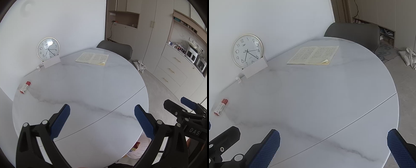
> Along the optical axis, what's the offset from the spot at pixel (x=288, y=151) to the spot at pixel (x=299, y=94) in inches? Just the number.
7.8
> Could you estimate how far the spot at pixel (x=236, y=144) is from the camera in inches? Just the number.
20.3
> Could you estimate how far the spot at pixel (x=302, y=91) is from the camera in inches? Just the number.
24.7
> From the camera, how far is the spot at pixel (x=403, y=95) in inches? Just the number.
48.0
> Less than 20 inches from the camera: is that where the spot at pixel (x=373, y=109) is? Return a boolean.
True
